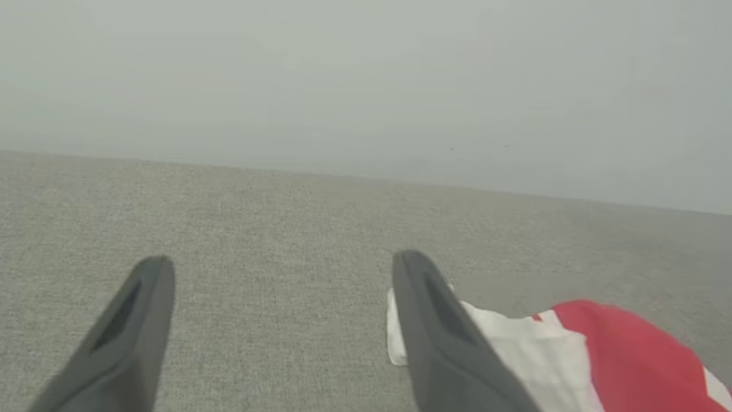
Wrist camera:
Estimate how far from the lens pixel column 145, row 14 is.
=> ~21.3 inches.
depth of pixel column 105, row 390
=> ~2.7 inches.
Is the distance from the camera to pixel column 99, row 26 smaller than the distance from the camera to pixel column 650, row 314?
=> No.
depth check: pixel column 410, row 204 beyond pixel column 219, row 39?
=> No.
